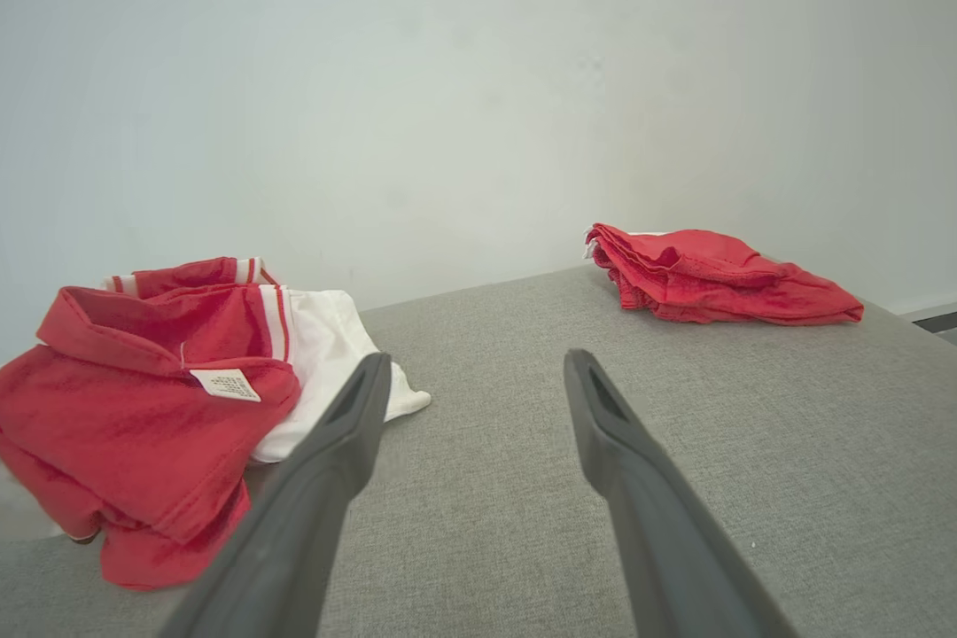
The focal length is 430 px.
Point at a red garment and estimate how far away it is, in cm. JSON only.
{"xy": [115, 439], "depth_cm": 21.1}
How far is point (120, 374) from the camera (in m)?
0.22
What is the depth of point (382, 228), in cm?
59.2
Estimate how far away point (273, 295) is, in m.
0.30
